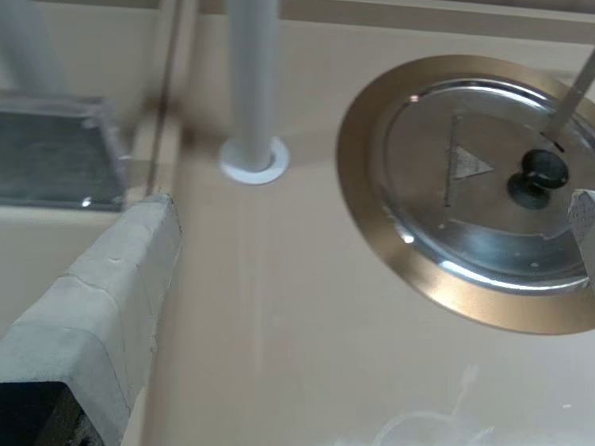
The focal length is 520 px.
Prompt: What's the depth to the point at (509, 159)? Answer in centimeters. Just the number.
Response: 47.2

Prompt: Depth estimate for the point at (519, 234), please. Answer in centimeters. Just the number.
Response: 42.2

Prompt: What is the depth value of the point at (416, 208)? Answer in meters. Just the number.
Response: 0.432

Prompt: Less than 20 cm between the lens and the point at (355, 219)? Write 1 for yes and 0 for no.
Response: 0

